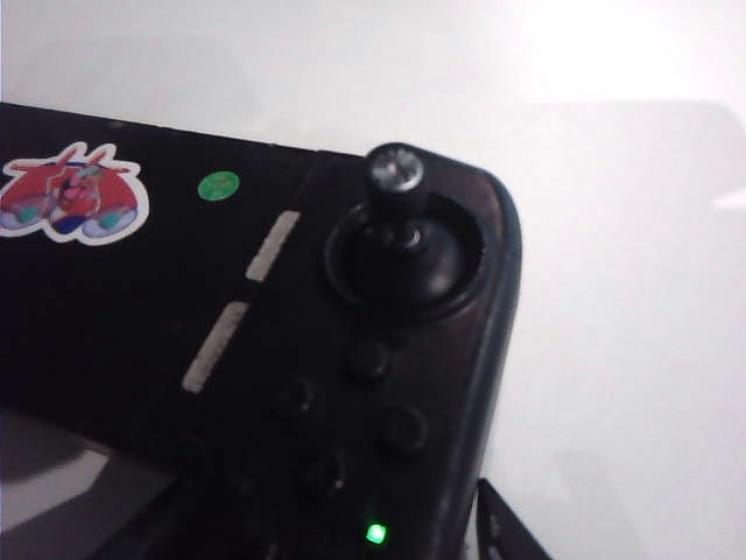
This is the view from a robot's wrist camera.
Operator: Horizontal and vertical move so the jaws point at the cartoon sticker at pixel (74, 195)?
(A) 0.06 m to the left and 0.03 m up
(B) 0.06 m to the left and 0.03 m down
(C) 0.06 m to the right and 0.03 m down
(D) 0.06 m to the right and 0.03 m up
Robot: (A)
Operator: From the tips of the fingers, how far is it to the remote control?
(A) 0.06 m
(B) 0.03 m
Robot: (B)
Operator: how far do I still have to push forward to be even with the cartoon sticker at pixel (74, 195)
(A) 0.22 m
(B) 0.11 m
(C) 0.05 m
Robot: (C)
